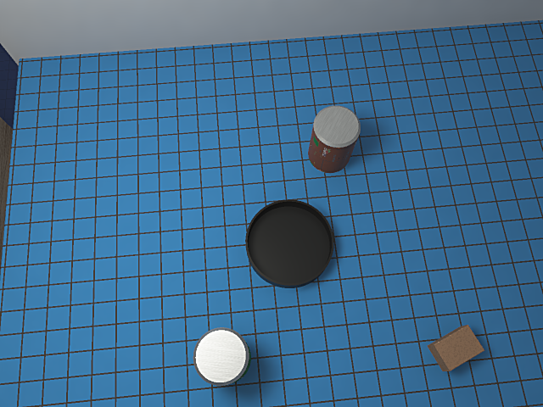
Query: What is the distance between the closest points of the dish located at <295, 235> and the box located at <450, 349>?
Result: approximately 19.5 centimeters
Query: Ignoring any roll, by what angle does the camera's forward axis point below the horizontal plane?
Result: approximately 71°
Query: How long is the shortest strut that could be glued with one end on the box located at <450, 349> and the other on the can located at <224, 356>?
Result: approximately 27.3 centimeters
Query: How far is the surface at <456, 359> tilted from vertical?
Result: approximately 90°
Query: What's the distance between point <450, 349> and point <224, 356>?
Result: approximately 33.7 centimeters
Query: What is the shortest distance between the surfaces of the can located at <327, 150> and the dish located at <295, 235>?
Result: approximately 7.3 centimeters
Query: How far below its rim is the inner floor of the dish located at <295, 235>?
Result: approximately 2.4 centimeters
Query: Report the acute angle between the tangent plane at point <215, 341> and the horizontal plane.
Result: approximately 0°
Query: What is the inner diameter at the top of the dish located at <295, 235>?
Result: approximately 13.5 centimeters
